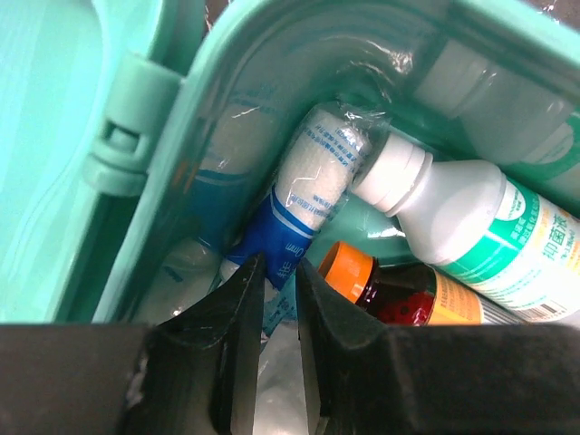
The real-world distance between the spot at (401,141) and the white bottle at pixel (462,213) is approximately 0.034 metres.
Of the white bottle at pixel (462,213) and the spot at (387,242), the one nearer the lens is the white bottle at pixel (462,213).
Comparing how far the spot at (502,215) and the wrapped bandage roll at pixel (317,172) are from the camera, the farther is the wrapped bandage roll at pixel (317,172).
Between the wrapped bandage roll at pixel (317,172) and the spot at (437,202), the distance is 0.046 metres.
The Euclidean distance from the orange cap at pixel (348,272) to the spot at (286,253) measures 0.026 metres.
